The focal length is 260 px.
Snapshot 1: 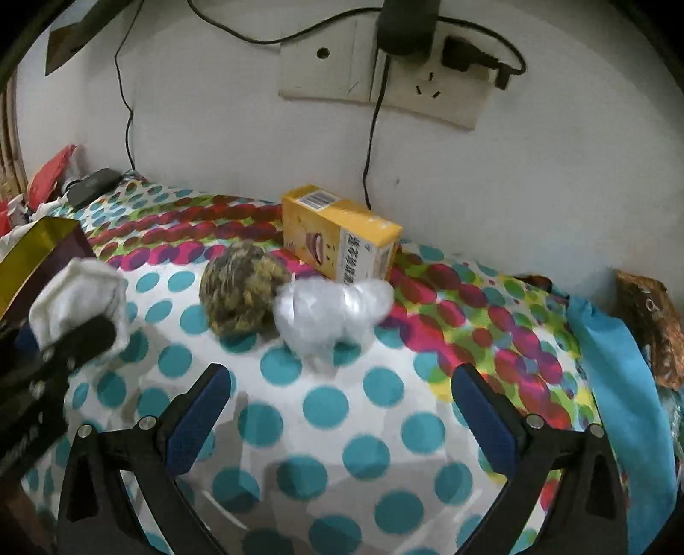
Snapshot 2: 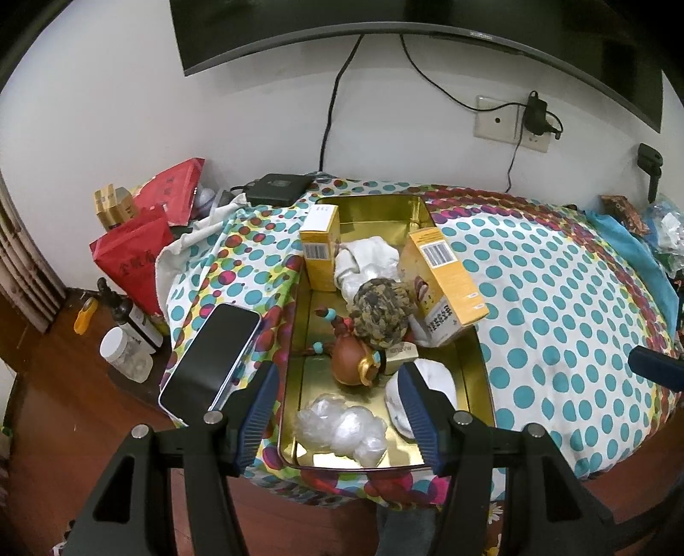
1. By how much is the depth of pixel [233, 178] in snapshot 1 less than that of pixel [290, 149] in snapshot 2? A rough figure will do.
21 cm.
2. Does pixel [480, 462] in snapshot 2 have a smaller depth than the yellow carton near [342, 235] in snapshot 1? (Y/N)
Y.
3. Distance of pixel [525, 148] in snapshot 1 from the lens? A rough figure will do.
15 cm.
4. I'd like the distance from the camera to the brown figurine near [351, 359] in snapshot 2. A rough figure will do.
20 cm.
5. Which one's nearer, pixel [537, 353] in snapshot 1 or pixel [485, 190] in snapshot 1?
Pixel [537, 353] in snapshot 1.
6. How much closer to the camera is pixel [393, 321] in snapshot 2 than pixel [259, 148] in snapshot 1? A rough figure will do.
4 cm.
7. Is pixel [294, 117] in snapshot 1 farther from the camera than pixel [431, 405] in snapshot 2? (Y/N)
Y.
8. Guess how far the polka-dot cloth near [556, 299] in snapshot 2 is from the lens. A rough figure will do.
27 cm.
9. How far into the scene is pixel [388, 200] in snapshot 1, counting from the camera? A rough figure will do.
23 cm.
